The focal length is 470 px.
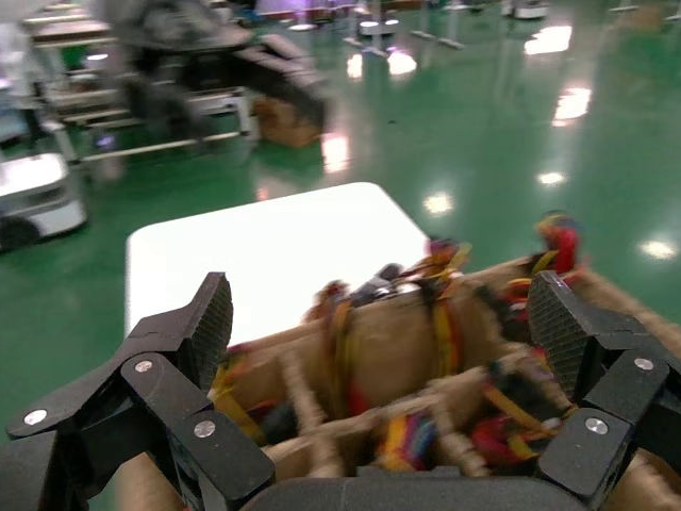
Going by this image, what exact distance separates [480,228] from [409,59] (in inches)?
115.30

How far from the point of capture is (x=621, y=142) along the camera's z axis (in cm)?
289.5

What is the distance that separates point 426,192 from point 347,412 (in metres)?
2.14

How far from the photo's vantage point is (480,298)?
40.9 cm

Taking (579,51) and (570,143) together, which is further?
(579,51)

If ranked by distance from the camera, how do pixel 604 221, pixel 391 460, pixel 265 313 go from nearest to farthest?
pixel 391 460, pixel 265 313, pixel 604 221

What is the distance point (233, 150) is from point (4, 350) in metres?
1.70

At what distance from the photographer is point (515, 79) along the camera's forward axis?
3.94 meters

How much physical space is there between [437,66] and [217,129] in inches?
88.37

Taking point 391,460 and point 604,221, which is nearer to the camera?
point 391,460

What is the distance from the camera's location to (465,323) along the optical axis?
0.44 m

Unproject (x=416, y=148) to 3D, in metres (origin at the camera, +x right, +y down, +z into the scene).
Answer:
(0.472, -0.662, 2.875)

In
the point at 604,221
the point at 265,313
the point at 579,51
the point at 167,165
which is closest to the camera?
the point at 265,313

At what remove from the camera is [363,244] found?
929 millimetres

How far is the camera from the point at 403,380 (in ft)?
1.44

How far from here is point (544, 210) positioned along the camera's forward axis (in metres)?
2.27

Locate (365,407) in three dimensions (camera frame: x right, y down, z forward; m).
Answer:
(0.022, 0.135, 0.412)

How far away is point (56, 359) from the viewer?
5.205 feet

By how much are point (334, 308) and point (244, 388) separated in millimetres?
95

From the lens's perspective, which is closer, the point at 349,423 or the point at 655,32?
the point at 349,423

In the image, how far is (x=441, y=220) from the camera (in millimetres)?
2224

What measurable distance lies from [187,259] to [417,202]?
1636mm

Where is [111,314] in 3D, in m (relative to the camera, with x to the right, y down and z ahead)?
(-0.864, 0.223, 1.754)
